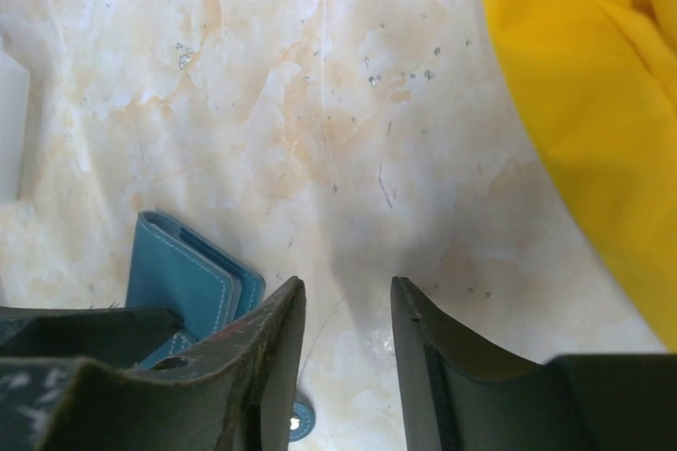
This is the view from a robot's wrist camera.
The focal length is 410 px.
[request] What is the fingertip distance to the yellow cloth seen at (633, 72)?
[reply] 10.4cm
